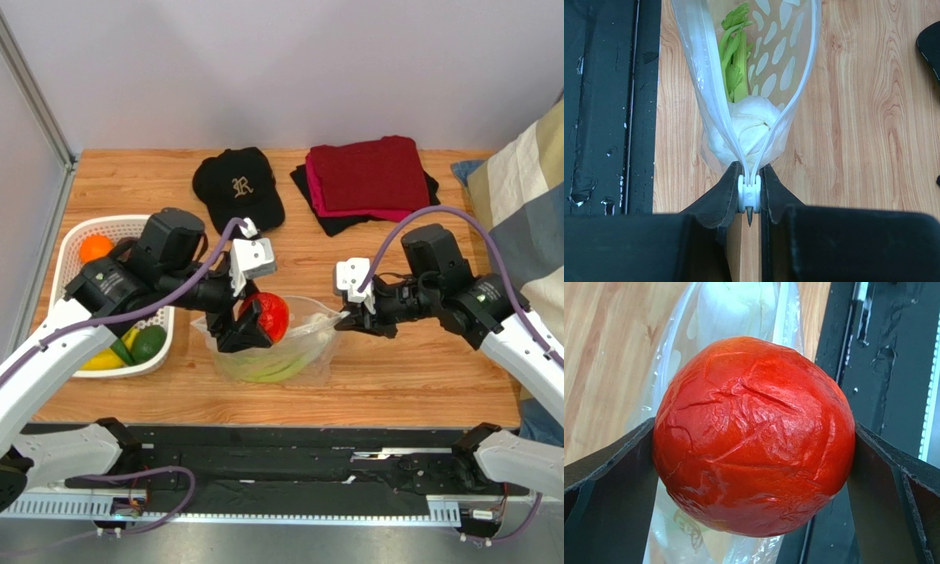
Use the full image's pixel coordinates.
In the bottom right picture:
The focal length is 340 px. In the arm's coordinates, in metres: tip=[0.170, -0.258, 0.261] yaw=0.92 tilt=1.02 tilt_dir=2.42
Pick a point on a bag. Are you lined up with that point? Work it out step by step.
Bag: at (732, 306)
Spot straight below the gripper: (755, 429)
Offset right in the picture ~ -0.010 m
Offset up in the picture ~ 0.078 m
Picture right, in the arm's axes = (cos(yaw), sin(yaw)) = (cos(0.92), sin(0.92)) = (0.606, 0.796)
Picture up, in the arm's axes = (-sin(yaw), cos(yaw)) = (-0.796, 0.606)
Move = offset right * picture right + offset up * picture up = -0.010 * (0.606, 0.796) + 0.078 * (-0.796, 0.606) = (-0.068, 0.039) m
Goal = tip + move = (0.170, -0.258) + (-0.068, 0.039) = (0.102, -0.219) m
Length of the move = sqrt((-0.068)**2 + 0.039**2) = 0.078 m
Lined up (within 0.02 m)? 0.078 >= 0.02, so no
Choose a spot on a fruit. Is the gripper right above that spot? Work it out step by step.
Fruit: at (753, 434)
Spot straight below the gripper: (755, 429)
Offset right in the picture ~ -0.005 m
Offset up in the picture ~ -0.003 m
Picture right, in the arm's axes = (cos(yaw), sin(yaw)) = (cos(0.92), sin(0.92)) = (0.606, 0.796)
Picture up, in the arm's axes = (-sin(yaw), cos(yaw)) = (-0.796, 0.606)
Move = offset right * picture right + offset up * picture up = -0.005 * (0.606, 0.796) + (-0.003) * (-0.796, 0.606) = (-0.001, -0.006) m
Goal = tip + move = (0.170, -0.258) + (-0.001, -0.006) = (0.169, -0.264) m
Length of the move = sqrt((-0.001)**2 + (-0.006)**2) = 0.006 m
Lined up (within 0.02 m)? 0.006 < 0.02, so yes
